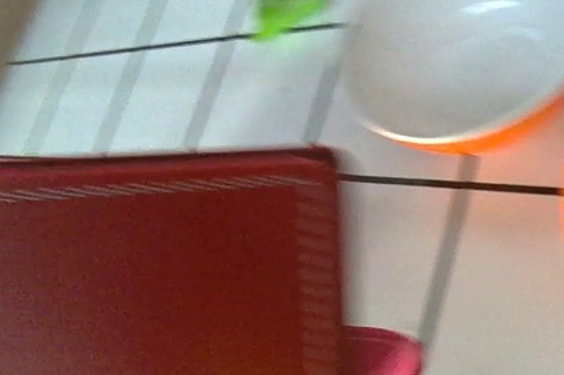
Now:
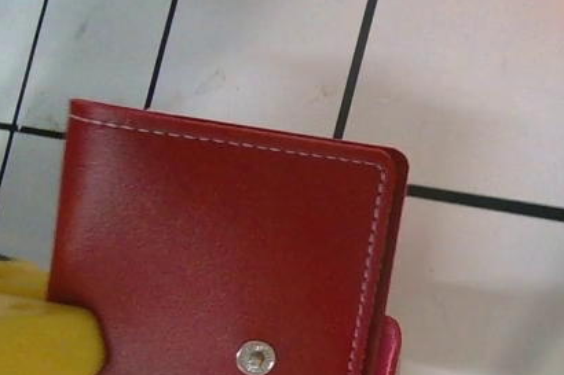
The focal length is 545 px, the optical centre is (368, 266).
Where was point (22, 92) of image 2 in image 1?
hidden
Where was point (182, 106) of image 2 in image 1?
hidden
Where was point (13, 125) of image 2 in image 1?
hidden
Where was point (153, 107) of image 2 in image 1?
hidden
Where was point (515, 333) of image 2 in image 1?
out of view
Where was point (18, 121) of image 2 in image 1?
hidden
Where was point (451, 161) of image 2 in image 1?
out of view
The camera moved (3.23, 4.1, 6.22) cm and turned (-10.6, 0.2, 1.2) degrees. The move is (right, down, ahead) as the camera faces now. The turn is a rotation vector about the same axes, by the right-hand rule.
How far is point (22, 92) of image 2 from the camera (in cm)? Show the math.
Same point in image 1: hidden, so can't triangulate
Estimated depth ≈ 27.7 cm
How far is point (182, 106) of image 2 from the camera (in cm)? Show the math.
Same point in image 1: hidden, so can't triangulate
Estimated depth ≈ 21.9 cm
